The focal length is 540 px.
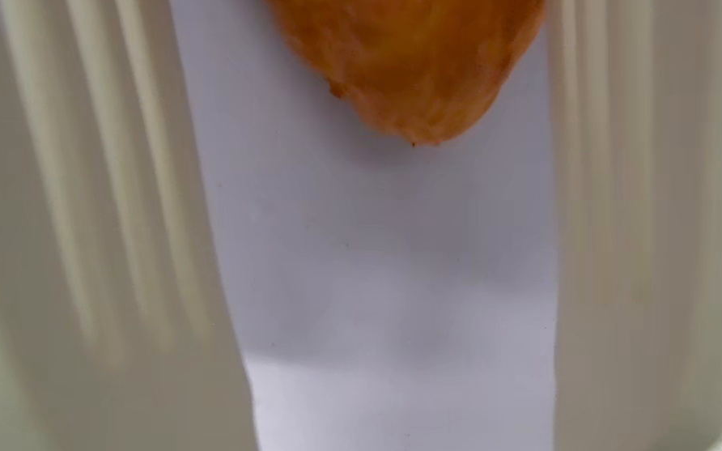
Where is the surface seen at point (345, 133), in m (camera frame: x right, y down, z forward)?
(-0.002, -0.017, 0.118)

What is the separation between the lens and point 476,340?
135mm

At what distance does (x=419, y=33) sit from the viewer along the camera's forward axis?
0.09 m

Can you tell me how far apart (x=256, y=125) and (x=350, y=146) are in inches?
0.74

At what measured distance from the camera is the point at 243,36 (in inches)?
4.39

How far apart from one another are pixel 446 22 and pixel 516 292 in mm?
71

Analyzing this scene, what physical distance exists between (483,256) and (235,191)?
0.06 metres

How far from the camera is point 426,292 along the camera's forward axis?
130mm

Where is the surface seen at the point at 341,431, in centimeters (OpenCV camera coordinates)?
(-0.4, 4.9, 13.5)

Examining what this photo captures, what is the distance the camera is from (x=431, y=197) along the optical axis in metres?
0.12

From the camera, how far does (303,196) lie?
0.393 feet

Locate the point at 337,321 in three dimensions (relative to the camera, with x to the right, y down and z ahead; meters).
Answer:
(-0.005, 0.021, 0.128)

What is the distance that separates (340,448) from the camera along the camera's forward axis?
0.14m

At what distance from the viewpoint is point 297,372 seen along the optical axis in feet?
0.42

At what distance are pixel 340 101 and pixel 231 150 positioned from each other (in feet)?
0.08

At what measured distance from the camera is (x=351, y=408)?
5.27 inches
